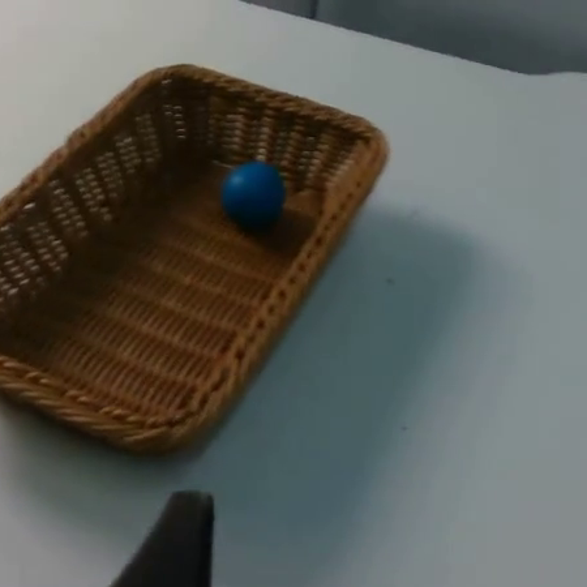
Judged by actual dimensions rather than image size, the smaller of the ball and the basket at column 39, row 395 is the ball.
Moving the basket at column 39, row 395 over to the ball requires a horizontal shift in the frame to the right.
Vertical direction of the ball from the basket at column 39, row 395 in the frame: up
